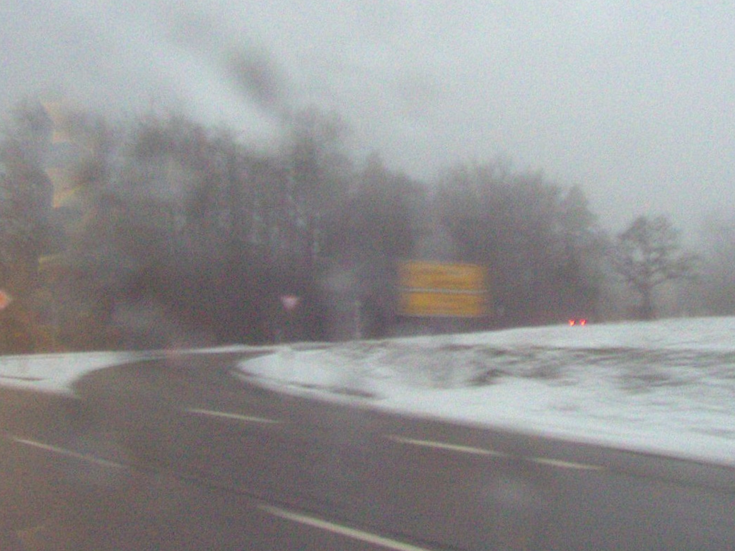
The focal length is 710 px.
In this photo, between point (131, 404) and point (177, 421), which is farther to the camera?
point (131, 404)

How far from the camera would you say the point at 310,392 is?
1840 centimetres

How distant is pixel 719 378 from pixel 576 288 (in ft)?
153

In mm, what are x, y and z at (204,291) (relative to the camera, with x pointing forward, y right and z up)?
(68315, -15547, -1534)

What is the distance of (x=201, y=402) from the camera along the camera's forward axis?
1668 cm

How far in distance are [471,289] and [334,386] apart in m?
4.64

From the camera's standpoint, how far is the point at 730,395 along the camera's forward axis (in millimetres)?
13322

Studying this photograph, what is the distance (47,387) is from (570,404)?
15.0m

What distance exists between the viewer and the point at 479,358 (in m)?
20.1

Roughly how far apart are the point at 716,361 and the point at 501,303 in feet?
17.6

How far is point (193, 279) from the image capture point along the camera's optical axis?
5906 cm

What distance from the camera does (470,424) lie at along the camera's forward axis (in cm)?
1178

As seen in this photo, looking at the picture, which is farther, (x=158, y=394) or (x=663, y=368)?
(x=158, y=394)

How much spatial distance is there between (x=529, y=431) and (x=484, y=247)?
8084 mm

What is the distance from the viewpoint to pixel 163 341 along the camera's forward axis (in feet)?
215

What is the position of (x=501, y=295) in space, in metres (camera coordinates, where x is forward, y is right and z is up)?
(18.05, 3.45, -0.50)

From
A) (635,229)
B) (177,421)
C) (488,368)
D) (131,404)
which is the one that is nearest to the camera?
(177,421)

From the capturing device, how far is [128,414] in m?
13.8

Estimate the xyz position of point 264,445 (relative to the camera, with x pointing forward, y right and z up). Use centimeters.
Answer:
(3353, -489, -791)

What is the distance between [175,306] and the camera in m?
59.3

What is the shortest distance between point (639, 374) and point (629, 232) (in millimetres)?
50357

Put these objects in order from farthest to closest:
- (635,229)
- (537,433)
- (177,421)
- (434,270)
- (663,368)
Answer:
(635,229) → (434,270) → (663,368) → (177,421) → (537,433)

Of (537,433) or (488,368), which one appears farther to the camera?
(488,368)
